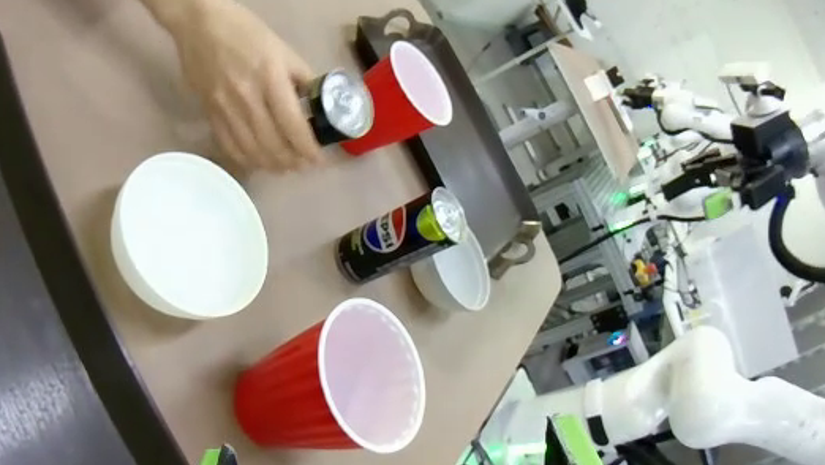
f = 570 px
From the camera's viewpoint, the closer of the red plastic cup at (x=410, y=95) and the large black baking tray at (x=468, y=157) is the red plastic cup.
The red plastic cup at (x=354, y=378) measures 12.1 cm across.
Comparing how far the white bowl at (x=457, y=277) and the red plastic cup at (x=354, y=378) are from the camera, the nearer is the red plastic cup.
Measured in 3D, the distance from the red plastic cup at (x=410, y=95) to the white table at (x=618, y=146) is 188.4 cm.
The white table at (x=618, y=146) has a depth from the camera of 212.6 cm.
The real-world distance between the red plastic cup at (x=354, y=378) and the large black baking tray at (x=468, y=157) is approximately 53.6 cm.
